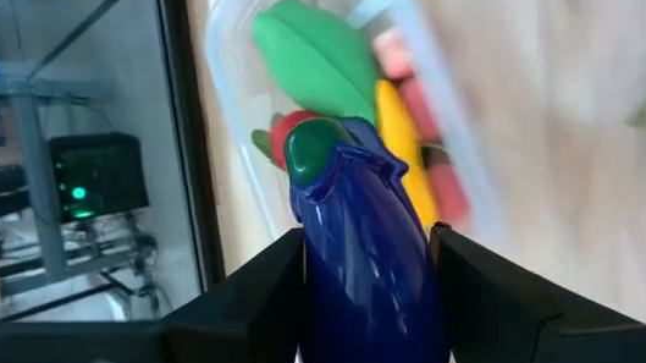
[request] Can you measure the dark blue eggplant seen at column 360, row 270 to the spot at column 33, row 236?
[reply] 9.6 feet
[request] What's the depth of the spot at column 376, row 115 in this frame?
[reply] 0.6 feet
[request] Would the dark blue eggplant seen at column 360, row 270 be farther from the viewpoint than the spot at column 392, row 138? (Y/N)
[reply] N
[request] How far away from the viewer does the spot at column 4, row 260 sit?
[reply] 7.7 feet
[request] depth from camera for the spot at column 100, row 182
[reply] 7.7 feet
